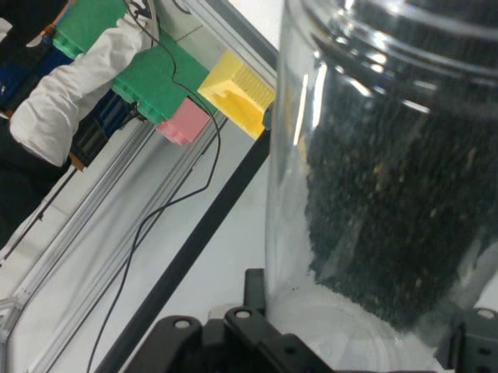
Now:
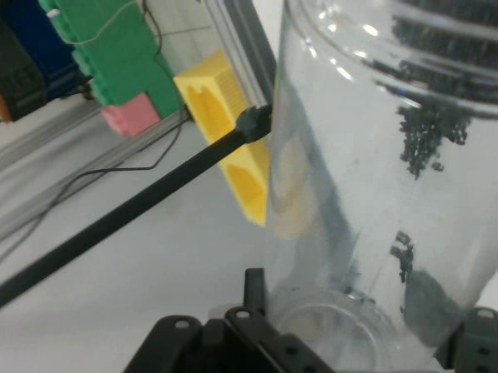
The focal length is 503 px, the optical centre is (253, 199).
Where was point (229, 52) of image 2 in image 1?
[237, 50]
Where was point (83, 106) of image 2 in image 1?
[141, 127]
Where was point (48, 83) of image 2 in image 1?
[102, 121]
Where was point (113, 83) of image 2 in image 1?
[156, 100]
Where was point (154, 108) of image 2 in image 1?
[201, 108]
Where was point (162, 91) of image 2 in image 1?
hidden
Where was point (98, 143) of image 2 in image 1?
[165, 159]
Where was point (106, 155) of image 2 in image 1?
[175, 168]
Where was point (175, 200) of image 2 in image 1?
[249, 190]
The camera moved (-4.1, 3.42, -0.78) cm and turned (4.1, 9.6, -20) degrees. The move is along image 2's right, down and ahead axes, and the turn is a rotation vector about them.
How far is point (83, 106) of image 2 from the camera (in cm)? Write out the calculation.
In image 1: (141, 127)
Lens distortion: small
With the camera's turn undone = (141, 127) rotated by (-4.1, -9.6, 20) degrees = (79, 110)
Shift in x = 79 − 83 = -4 px, too small to triangulate
Estimated depth ≈ 338.8 cm
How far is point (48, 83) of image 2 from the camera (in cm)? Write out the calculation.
In image 1: (102, 121)
Lens distortion: small
With the camera's turn undone = (102, 121) rotated by (-4.1, -9.6, 20) degrees = (41, 89)
Shift in x = 41 − 48 = -7 px, too small to triangulate
Estimated depth ≈ 246.0 cm
